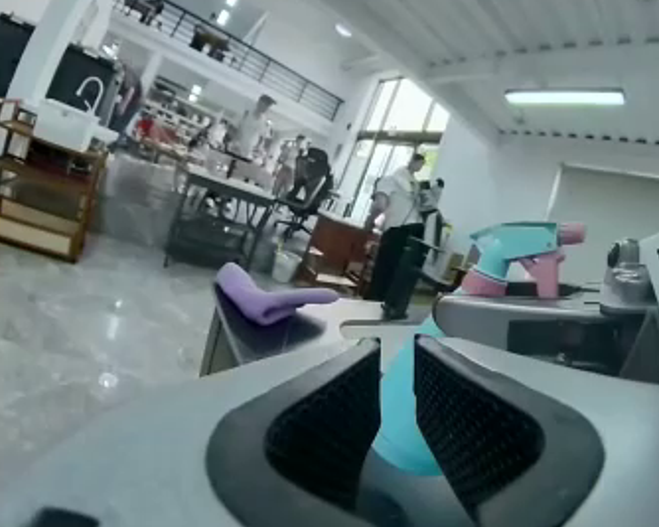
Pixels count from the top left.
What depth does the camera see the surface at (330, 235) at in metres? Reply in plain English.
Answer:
The distance between the lens and the surface at (330, 235) is 2.91 m.
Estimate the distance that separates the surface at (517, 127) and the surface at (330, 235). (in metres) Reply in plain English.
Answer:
As the crow flies, the surface at (517, 127) to the surface at (330, 235) is 3.24 m.
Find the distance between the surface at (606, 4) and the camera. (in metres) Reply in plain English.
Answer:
The surface at (606, 4) sits 0.95 m from the camera.
